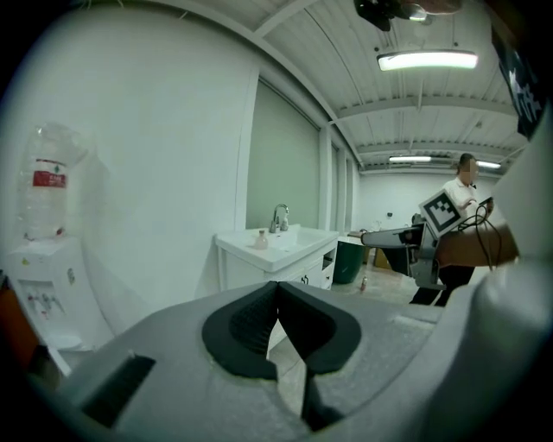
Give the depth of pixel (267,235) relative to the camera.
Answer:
3.5 feet
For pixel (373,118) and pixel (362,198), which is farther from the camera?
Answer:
pixel (362,198)
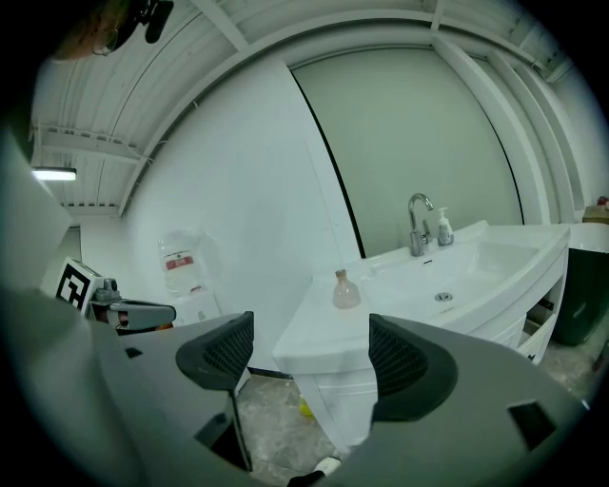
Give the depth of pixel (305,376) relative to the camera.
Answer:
0.7 feet
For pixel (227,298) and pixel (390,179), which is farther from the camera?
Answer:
pixel (227,298)
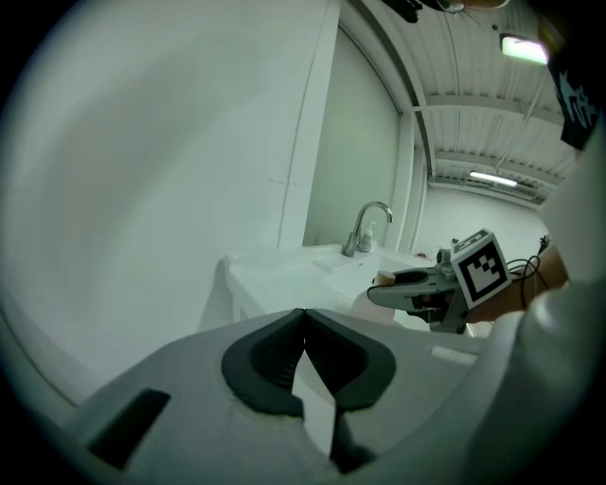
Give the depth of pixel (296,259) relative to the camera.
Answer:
1.4 feet
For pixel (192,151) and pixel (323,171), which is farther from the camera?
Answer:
pixel (323,171)
